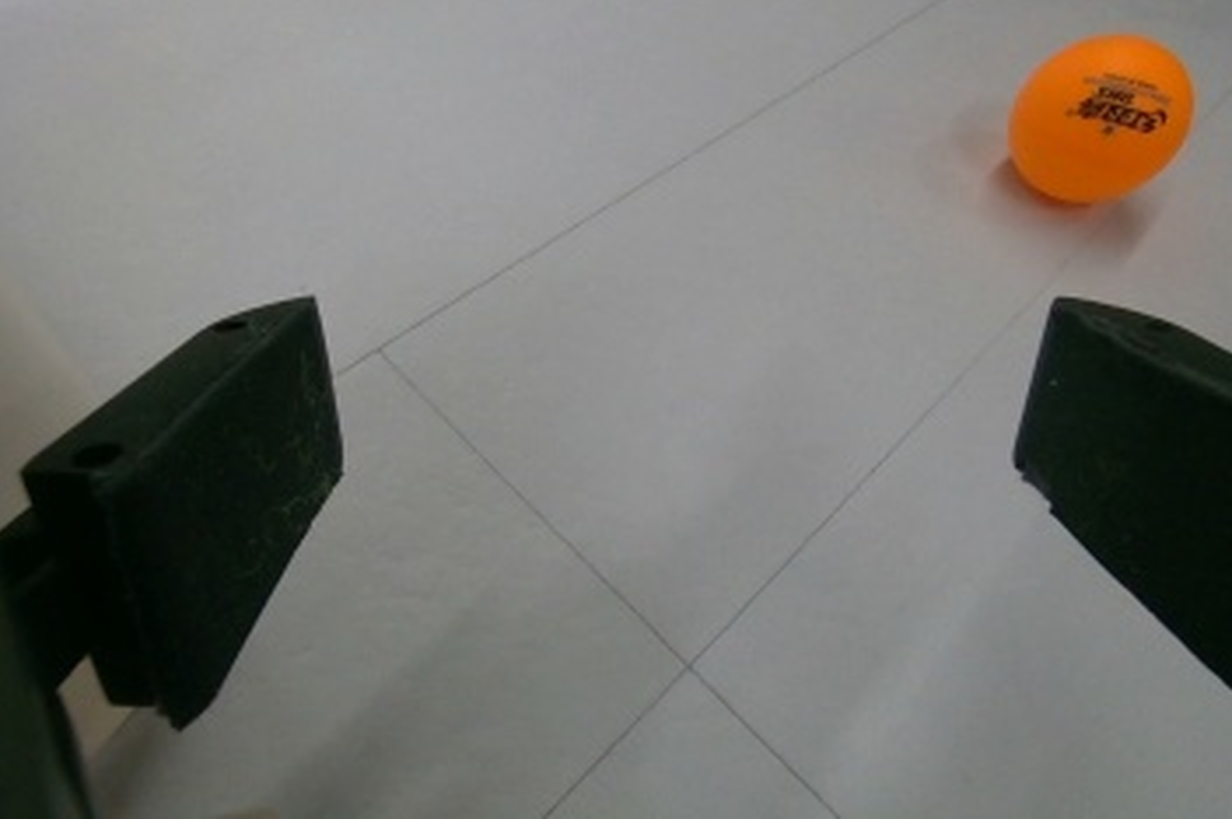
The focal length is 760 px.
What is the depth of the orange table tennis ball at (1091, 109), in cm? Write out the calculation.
Real size ≈ 3.7 cm
Endpoints: (1045, 63), (1154, 172)
Apparent size = √((1154 − 1045)² + (172 − 63)²) = 154 px
Depth = focal length × real size / apparent size = 760 × 3.7 / 154 = 18.3 cm
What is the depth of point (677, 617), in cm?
13.6
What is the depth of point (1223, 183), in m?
0.216
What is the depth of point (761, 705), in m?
0.128
